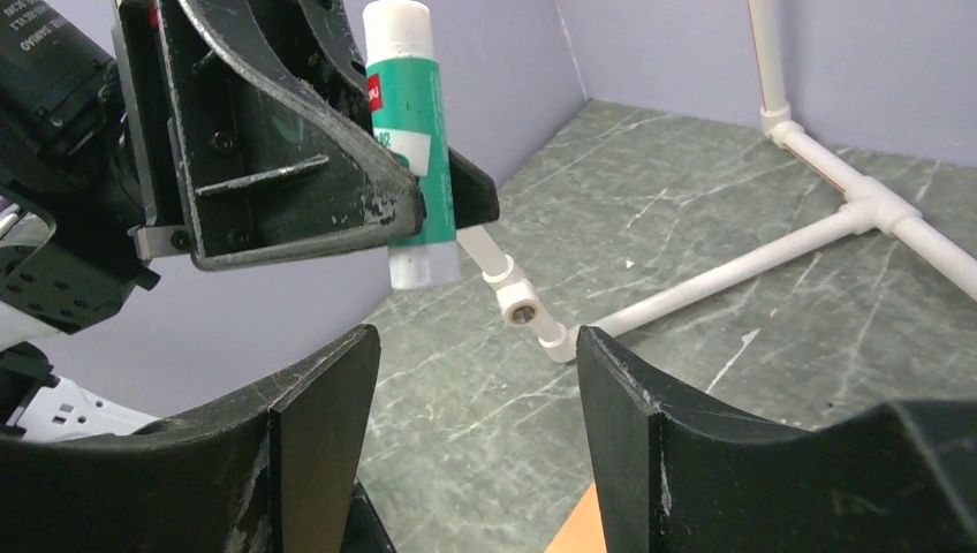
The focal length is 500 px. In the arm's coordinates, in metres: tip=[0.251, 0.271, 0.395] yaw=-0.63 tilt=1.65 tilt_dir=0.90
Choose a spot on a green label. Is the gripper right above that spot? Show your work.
Green label: pixel (404, 77)
Spot straight below the gripper: (478, 336)
Gap right in the image ≈ 0.014 m (measured parallel to the ground, though from here the point appears left of the landing spot)
Gap up in the image ≈ 0.032 m
Image right, in the arm's axes = (cos(yaw), sin(yaw)) = (cos(-0.63), sin(-0.63)) = (0.808, -0.589)
Image up, in the arm's axes = (-sin(yaw), cos(yaw)) = (0.589, 0.808)
Move = gap right × image right + gap up × image up = 0.014 × (0.808, -0.589) + 0.032 × (0.589, 0.808) = (0.030, 0.018) m
Target = tip + move = (0.251, 0.271) + (0.030, 0.018) = (0.281, 0.289) m
Length of the move = √(0.030² + 0.018²) = 0.035 m
Lined up (within 0.02 m)? 0.035 ≥ 0.02, so no
